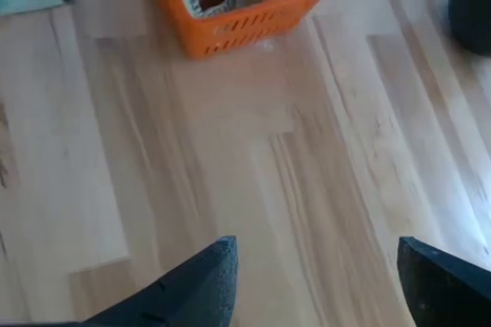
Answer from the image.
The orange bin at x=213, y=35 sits 16.6 centimeters from the gripper's fingertips.
